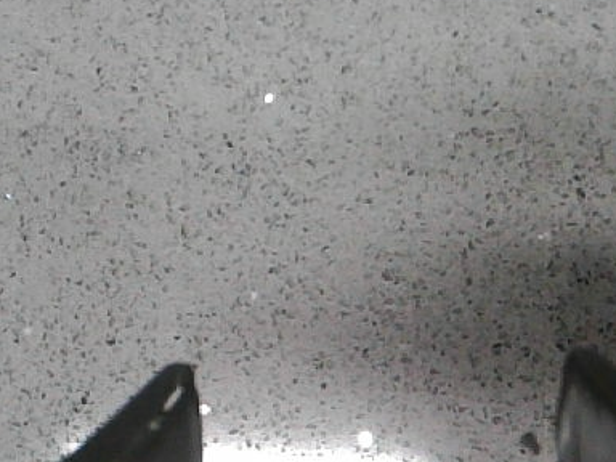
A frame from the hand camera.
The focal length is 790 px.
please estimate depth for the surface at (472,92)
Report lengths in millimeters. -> 288 millimeters
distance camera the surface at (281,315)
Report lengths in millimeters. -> 290 millimeters
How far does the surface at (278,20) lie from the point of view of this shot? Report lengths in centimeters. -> 30.5 centimeters
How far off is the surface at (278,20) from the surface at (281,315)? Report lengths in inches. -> 4.5 inches
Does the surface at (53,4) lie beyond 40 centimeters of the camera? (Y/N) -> N
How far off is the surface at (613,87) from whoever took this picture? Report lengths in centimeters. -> 28.0 centimeters
